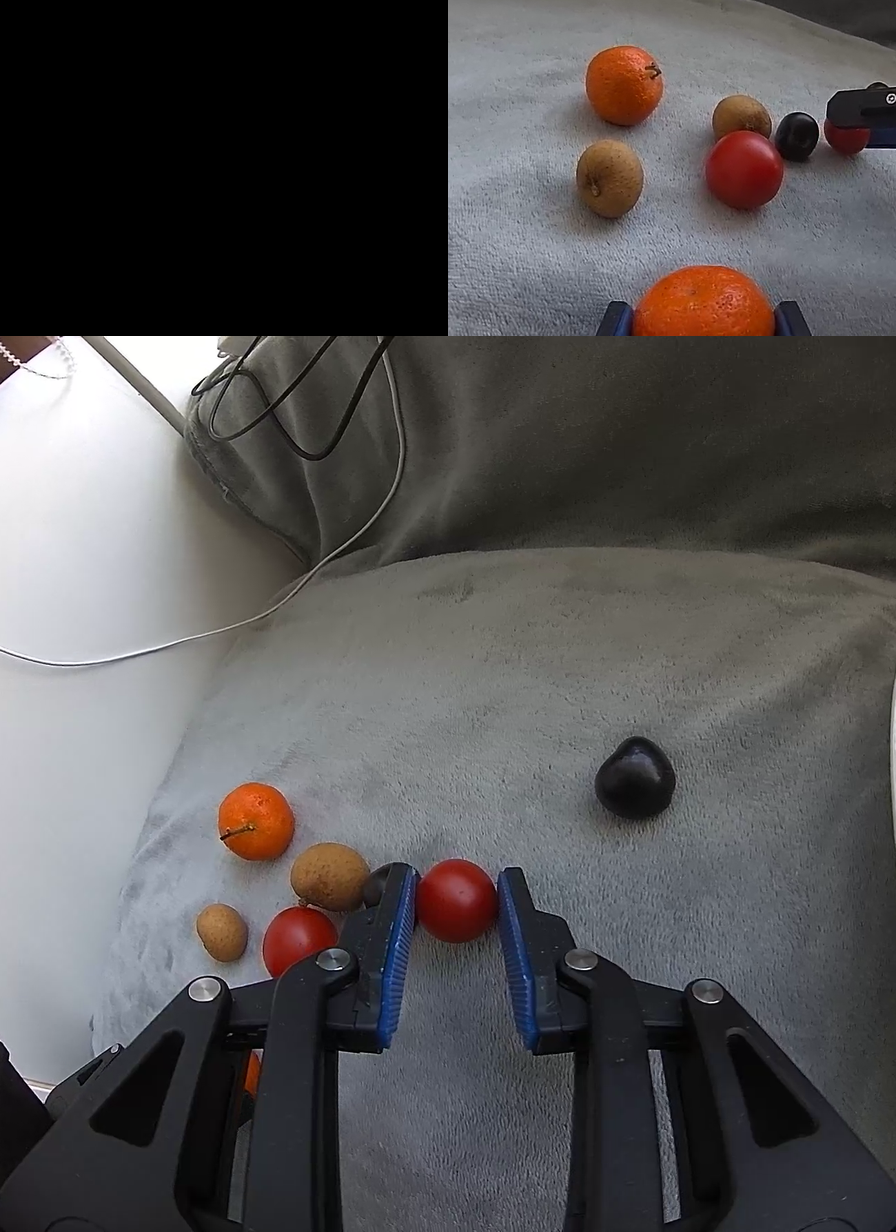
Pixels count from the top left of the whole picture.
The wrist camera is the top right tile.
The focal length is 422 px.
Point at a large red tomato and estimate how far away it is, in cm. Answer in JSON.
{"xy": [743, 168], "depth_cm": 16.3}
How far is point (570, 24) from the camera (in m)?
0.239
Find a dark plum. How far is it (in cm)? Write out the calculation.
Location: (795, 135)
Edge pixels: (777, 129), (816, 145)
Apparent size = sqrt((816 - 777)**2 + (145 - 129)**2) = 42 px
True size ~ 2.1 cm
Depth = focal length * true size / apparent size = 422 * 2.1 / 42 = 21.1 cm
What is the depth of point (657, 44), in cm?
24.3
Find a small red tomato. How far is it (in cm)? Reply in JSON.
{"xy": [846, 139], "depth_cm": 20.2}
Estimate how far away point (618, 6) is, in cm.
26.7
